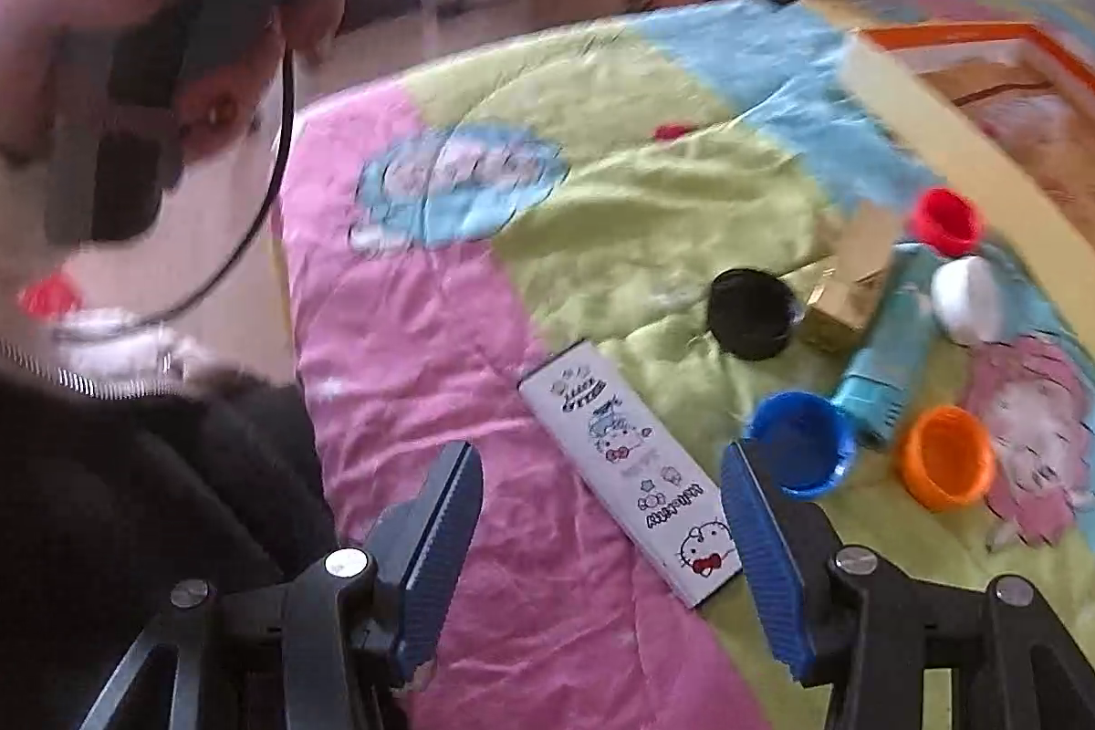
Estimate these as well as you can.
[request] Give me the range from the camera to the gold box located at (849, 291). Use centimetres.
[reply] 16.8 cm
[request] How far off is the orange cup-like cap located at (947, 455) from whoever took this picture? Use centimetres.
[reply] 14.7 cm
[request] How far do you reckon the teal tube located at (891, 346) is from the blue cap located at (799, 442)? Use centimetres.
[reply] 4.4 cm
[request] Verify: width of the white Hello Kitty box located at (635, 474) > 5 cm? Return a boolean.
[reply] false
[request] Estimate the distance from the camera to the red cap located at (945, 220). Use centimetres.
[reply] 20.4 cm
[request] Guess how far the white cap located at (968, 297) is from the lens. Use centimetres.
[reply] 16.2 cm
